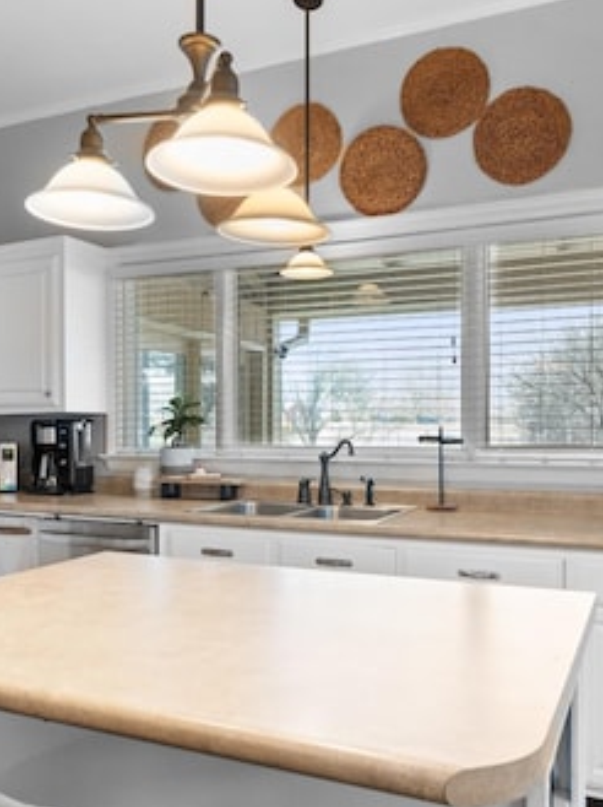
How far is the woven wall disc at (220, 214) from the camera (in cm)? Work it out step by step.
Opposite edges: (197, 199), (243, 199)
Real size: about 22.6 cm
Apparent size = 243 - 197 = 46 px
Focal length: about 820 px
Distance from the camera = focal length * real size / apparent size = 820 * 22.6 / 46 = 402.9 cm
